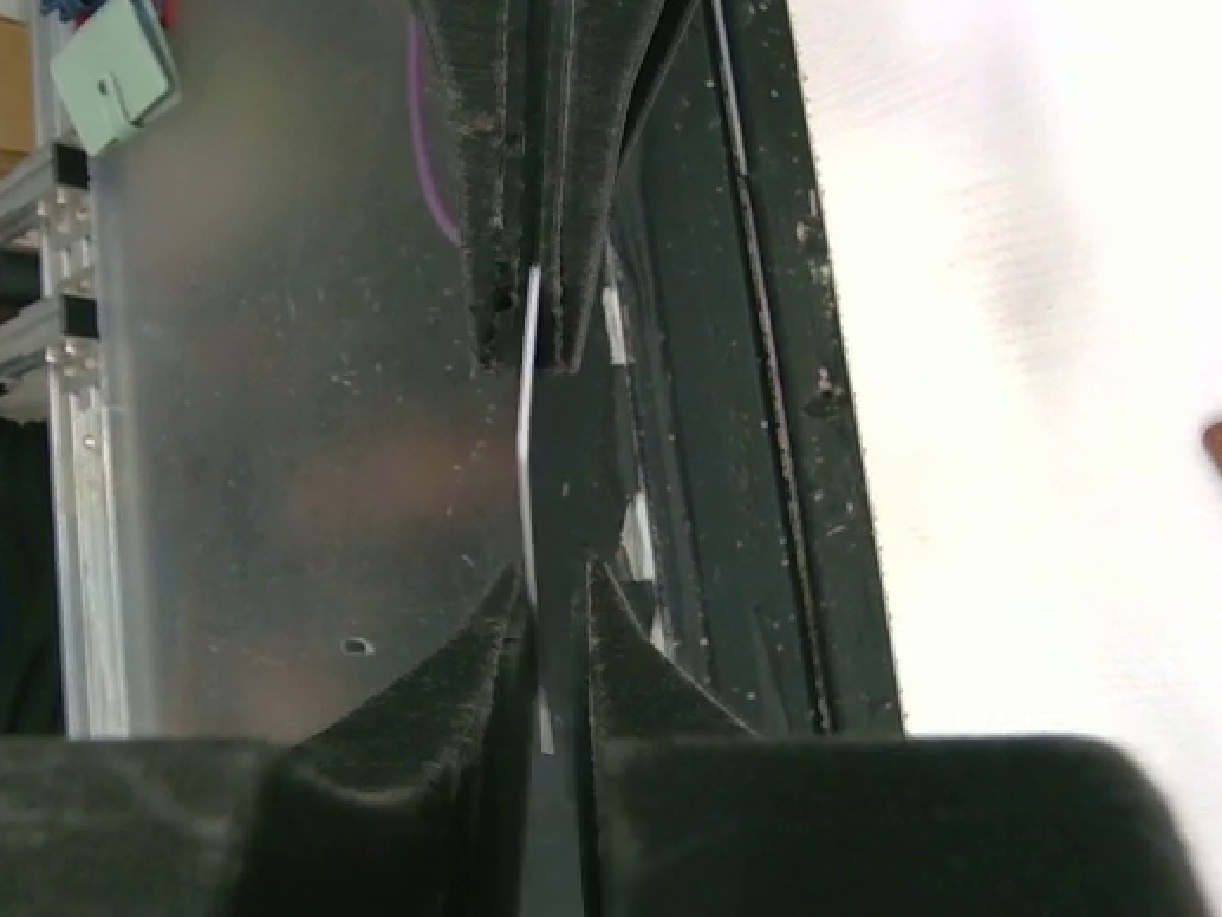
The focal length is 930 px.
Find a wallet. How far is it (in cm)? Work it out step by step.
Pixel: (112, 72)
Opposite edges: (90, 20), (142, 124)
Size in the image = sqrt((142 - 90)^2 + (124 - 20)^2) = 116 px
Physical size: about 7.6 cm
Depth = focal length * physical size / size in the image = 930 * 7.6 / 116 = 60.9 cm
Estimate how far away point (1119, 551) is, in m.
0.303
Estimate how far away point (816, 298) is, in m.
0.367
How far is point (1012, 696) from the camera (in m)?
0.321
